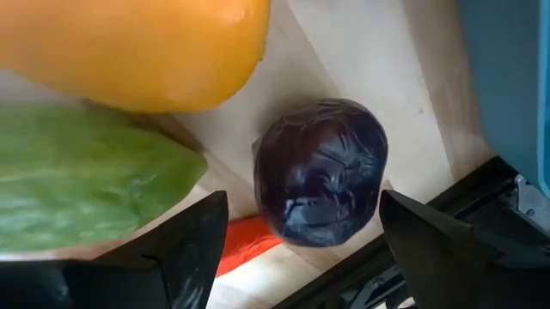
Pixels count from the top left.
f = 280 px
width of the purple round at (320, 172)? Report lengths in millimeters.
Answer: Approximately 55 mm.
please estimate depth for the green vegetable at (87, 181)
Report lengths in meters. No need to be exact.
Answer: Approximately 0.09 m.
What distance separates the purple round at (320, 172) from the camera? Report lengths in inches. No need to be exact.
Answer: Approximately 4 in.
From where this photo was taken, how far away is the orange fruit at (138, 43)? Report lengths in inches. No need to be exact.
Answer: Approximately 2 in.
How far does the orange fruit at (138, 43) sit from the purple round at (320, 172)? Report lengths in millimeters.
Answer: Approximately 72 mm.
